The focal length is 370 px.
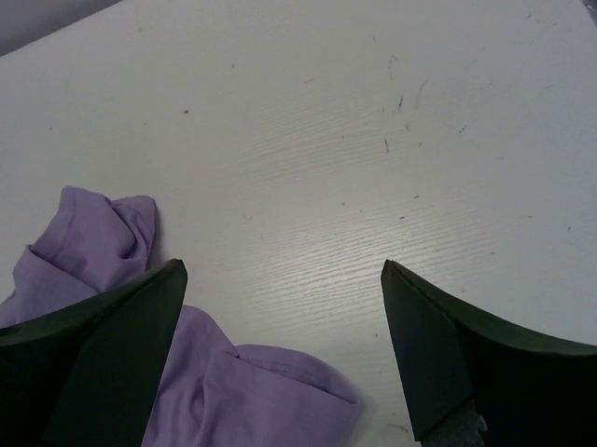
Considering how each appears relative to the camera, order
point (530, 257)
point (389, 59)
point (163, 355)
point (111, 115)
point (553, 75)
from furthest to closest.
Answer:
point (111, 115), point (389, 59), point (553, 75), point (530, 257), point (163, 355)

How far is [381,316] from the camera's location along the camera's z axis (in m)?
0.292

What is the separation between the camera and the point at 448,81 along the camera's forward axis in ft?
1.071

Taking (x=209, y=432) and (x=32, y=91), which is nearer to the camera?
(x=209, y=432)

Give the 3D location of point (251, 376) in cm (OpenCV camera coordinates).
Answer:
(-3.9, 12.2, 30.1)

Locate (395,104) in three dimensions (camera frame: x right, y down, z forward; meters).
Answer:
(0.090, -0.115, 0.336)

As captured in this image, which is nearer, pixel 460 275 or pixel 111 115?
pixel 460 275

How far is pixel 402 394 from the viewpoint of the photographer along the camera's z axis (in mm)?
273

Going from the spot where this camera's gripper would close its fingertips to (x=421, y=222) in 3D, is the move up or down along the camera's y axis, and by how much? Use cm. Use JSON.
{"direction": "up", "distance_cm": 2.2}

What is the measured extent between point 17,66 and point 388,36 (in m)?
0.536

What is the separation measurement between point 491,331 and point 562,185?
260 mm

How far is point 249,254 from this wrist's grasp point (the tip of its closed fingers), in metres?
0.195

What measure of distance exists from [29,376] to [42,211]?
1.517 ft

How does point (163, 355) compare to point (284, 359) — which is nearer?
point (163, 355)

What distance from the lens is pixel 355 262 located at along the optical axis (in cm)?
30.9

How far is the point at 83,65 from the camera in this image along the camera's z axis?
489mm

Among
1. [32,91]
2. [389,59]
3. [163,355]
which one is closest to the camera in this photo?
[163,355]

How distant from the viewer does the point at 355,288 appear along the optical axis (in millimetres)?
303

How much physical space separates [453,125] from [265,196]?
180mm

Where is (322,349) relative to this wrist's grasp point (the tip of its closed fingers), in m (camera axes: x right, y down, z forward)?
(0.026, 0.082, 0.149)

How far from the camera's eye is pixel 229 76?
40.5cm

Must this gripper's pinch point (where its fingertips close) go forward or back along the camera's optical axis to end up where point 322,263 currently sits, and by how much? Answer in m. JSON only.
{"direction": "forward", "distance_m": 0.168}

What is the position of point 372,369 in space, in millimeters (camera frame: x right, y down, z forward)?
(57, 109, 283)

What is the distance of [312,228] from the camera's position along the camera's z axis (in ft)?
1.078

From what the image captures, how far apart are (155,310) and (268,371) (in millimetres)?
205

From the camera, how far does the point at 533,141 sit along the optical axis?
29.1cm

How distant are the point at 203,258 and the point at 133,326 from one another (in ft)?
0.835
